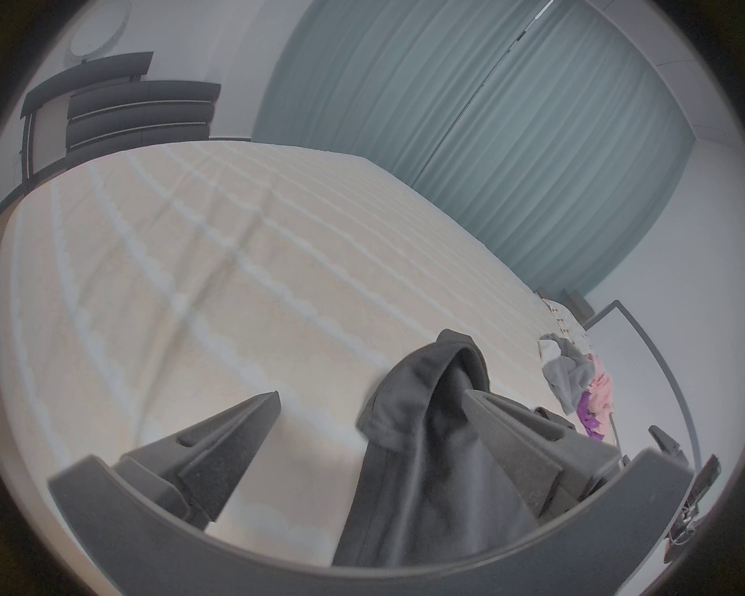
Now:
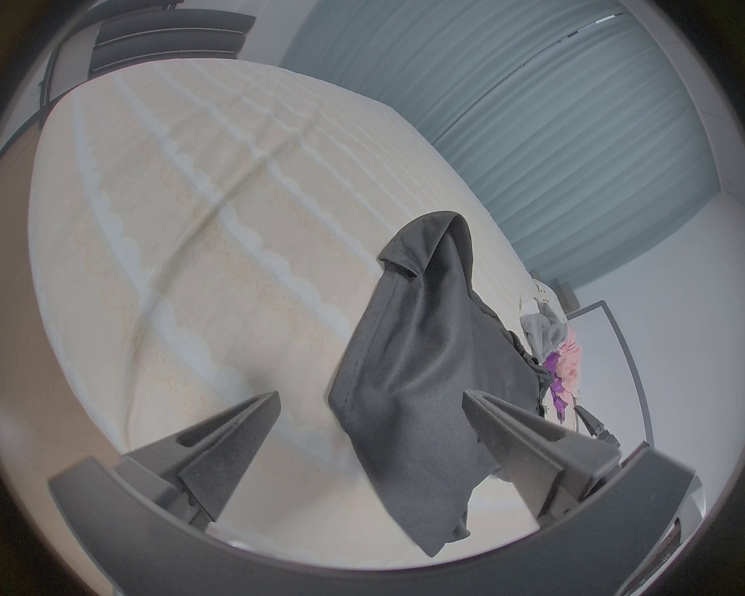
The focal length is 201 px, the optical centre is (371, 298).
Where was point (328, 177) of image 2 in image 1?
[278, 306]
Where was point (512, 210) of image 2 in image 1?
[507, 232]
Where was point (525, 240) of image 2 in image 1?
[527, 258]
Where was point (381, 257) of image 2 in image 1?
[359, 425]
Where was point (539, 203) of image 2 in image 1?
[532, 219]
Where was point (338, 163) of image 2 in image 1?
[293, 272]
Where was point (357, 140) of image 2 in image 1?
[323, 218]
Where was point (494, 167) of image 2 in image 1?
[480, 193]
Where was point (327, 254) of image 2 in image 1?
[283, 453]
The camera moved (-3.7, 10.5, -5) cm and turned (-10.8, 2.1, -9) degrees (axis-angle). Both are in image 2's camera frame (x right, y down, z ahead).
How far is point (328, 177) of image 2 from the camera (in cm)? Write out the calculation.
Same point in image 1: (278, 306)
Lens distortion: too large to triangulate
Depth by eye ~ 21.4 cm
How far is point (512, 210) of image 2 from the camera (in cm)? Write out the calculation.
Same point in image 1: (507, 232)
Lens distortion: too large to triangulate
Depth by eye ~ 123.2 cm
